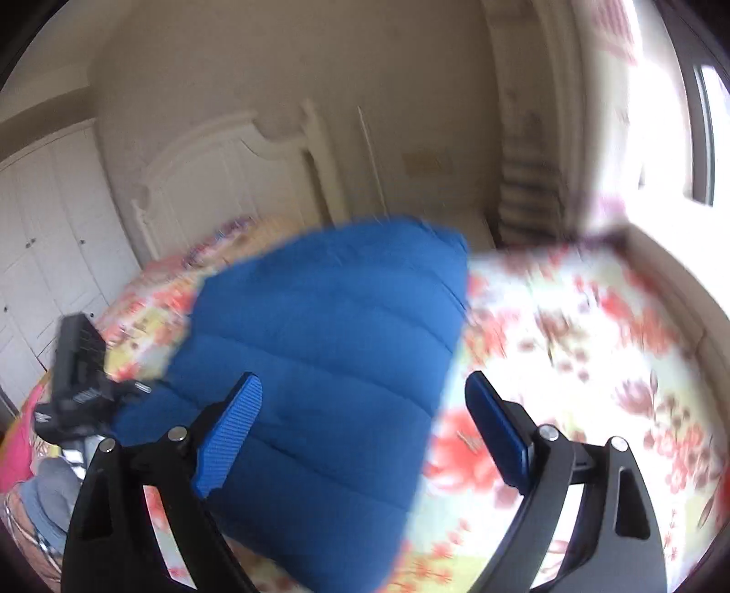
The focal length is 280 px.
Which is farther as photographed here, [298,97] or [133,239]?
[133,239]

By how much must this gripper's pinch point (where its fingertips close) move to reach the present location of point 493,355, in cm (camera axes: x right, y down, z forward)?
(12.3, 1.6, 11.8)

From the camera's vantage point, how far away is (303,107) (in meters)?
0.895

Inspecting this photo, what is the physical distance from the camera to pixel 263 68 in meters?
0.818

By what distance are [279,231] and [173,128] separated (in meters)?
0.953

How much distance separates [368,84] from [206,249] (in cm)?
86.6

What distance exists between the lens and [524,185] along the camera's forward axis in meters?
0.625

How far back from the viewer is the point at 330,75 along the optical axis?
80.6 centimetres

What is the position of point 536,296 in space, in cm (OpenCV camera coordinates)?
(21.1, -0.5, 29.9)

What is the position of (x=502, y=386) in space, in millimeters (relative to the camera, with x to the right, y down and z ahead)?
(121, 75, 217)

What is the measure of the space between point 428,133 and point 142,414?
107.9 centimetres

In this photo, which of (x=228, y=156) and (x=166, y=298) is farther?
(x=228, y=156)

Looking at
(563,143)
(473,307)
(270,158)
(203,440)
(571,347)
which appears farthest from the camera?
(270,158)

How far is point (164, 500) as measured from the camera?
0.041 m

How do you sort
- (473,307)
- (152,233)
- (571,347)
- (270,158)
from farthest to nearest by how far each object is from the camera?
(152,233) > (270,158) > (473,307) > (571,347)

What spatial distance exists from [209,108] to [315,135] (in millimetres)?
637

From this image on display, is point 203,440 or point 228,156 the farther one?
point 228,156

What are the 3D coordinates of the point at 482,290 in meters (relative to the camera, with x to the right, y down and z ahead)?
(0.151, -0.012, 0.335)

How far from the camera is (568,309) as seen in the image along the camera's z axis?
0.865ft

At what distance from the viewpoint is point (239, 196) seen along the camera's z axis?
3.838ft

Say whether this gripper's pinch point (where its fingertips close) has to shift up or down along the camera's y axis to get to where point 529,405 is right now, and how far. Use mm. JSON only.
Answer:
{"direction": "down", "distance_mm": 50}

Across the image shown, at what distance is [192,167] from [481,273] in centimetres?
144.6

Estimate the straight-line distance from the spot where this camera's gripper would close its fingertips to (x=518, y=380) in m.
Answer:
0.164

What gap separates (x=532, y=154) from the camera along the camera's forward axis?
56.7cm

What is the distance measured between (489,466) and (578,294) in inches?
9.81

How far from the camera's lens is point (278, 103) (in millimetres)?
907

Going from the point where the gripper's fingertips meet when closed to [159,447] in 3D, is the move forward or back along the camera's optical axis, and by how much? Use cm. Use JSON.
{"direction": "back", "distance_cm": 7.0}
